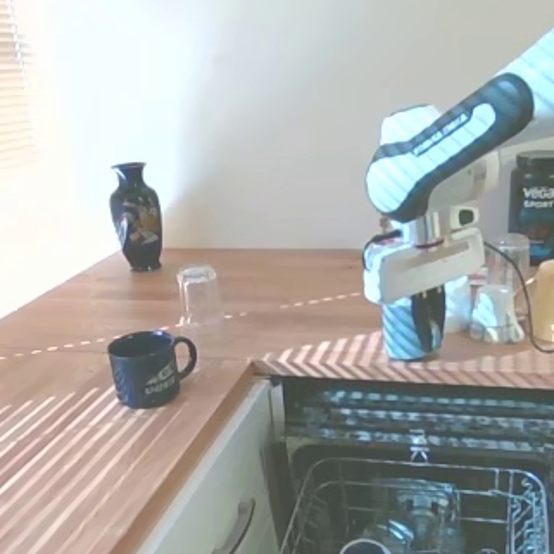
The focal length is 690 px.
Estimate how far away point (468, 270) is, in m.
1.03
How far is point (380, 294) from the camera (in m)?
0.97
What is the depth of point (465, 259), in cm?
102.3
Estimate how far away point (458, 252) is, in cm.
101.4
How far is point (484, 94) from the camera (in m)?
0.69
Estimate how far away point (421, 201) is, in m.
0.81
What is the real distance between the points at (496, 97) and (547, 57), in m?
0.06
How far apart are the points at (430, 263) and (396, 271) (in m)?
0.06
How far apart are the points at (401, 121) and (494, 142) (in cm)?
23.1
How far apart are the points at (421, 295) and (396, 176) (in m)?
0.25
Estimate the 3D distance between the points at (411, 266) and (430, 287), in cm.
5.3
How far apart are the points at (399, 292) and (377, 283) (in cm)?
4.1
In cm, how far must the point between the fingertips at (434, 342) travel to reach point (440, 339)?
1.4
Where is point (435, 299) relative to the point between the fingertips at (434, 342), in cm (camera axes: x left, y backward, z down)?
0.4, 3.2, -6.4
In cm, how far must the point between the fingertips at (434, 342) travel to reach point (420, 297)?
8.6
